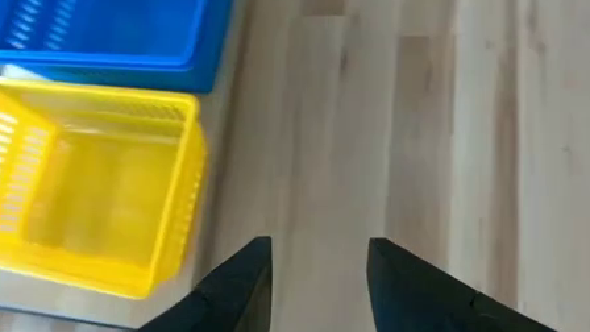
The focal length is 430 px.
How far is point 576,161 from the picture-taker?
29.4cm

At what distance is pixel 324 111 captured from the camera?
0.34 m

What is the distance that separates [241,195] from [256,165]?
1.03 inches

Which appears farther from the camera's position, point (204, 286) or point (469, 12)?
point (469, 12)

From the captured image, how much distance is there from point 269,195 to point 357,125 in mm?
86

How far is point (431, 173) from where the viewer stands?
0.31 m

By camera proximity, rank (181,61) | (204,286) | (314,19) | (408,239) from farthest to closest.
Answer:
(314,19)
(408,239)
(181,61)
(204,286)

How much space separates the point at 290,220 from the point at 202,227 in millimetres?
65

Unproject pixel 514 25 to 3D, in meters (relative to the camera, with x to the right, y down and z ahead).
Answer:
(0.167, -0.107, 0.331)

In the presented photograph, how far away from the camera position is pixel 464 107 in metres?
0.32

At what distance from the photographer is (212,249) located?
1.046 ft

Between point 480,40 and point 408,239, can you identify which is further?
point 480,40

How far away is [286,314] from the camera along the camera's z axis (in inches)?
11.64

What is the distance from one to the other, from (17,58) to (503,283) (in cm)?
35.1

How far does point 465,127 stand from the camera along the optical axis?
0.31m

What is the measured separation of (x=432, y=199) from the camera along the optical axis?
0.30 m

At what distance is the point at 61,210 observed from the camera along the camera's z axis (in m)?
0.31

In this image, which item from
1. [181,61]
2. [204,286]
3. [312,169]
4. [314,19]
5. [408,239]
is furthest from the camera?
[314,19]

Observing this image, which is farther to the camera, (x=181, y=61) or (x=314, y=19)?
(x=314, y=19)

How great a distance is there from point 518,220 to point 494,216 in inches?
0.60

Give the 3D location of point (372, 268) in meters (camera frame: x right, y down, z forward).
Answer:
(0.018, 0.024, 0.099)

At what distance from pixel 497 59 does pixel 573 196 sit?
11.3 centimetres

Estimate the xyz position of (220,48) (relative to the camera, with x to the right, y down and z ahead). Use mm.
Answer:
(-55, -86, 316)
